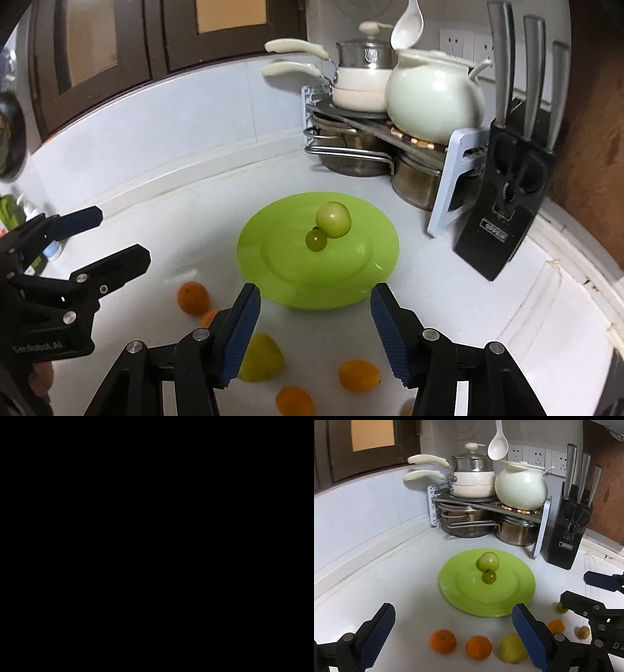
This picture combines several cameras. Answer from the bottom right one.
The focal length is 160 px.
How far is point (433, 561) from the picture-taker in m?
0.427

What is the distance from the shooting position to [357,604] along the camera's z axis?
0.912 ft

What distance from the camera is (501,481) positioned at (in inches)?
15.51

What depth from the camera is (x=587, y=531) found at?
476 millimetres

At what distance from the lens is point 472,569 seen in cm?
39.3

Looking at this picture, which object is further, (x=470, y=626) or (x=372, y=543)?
(x=372, y=543)

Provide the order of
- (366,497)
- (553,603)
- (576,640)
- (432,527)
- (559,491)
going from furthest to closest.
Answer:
(432,527), (559,491), (366,497), (553,603), (576,640)

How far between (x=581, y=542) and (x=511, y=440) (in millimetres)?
460

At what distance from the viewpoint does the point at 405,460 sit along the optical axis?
0.494m

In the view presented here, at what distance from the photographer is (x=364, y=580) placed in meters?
0.349

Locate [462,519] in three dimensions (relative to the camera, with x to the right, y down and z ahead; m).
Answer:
(-0.018, -0.082, 0.491)

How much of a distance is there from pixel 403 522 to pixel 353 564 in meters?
0.226

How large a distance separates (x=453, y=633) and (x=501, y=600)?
121 millimetres

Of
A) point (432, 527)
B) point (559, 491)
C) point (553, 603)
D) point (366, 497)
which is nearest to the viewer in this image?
point (553, 603)

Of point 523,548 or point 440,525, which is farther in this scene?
point 440,525

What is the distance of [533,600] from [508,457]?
50.4 cm

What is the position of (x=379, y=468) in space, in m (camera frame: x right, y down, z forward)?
(-0.288, -0.270, 0.420)

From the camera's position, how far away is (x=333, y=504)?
11.06 inches

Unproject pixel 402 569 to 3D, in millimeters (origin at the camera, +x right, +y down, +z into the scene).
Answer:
(-178, 63, 394)

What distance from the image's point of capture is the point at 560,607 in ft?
0.880

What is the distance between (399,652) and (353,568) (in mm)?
297

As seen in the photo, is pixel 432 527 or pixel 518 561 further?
pixel 432 527

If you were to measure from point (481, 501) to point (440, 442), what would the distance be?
0.301m
